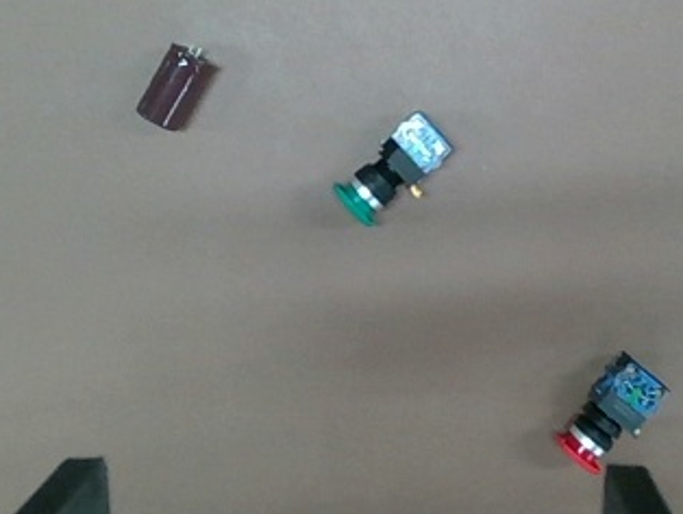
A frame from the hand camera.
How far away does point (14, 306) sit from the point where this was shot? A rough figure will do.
61 cm

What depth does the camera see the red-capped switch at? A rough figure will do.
56 cm

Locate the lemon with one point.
can't see any lemon

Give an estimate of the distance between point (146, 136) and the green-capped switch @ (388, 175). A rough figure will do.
17 cm

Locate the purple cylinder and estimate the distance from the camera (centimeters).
(177, 86), 54 cm

